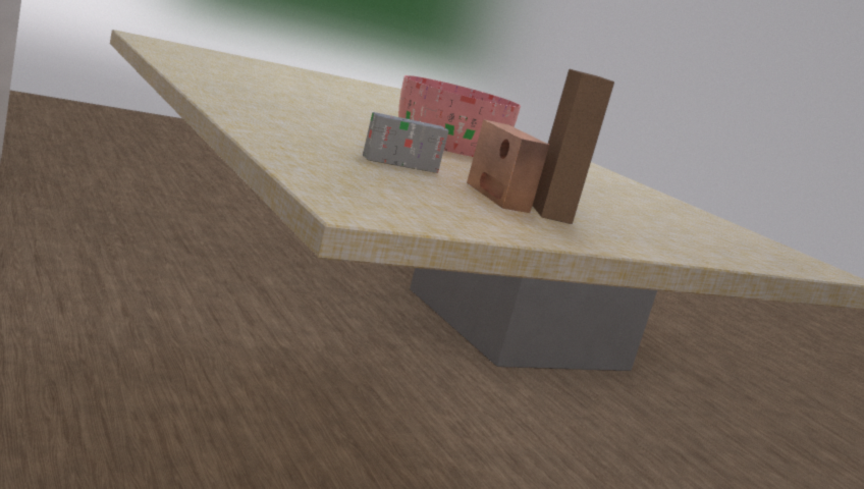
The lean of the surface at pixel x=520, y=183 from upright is 0 degrees.
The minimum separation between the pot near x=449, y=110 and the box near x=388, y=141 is 17 centimetres.
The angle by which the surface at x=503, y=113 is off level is 88 degrees.
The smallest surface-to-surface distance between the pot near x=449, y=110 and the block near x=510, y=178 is 20 centimetres.
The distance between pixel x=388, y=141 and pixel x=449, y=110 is 23 centimetres.
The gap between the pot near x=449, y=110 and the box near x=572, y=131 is 25 centimetres.
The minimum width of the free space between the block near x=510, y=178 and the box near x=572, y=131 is 1 centimetre.
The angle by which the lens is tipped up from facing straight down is 76 degrees.
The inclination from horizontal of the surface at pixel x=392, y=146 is 90 degrees.
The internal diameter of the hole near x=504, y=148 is 2 centimetres.
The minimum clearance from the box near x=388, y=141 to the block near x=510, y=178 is 4 centimetres.
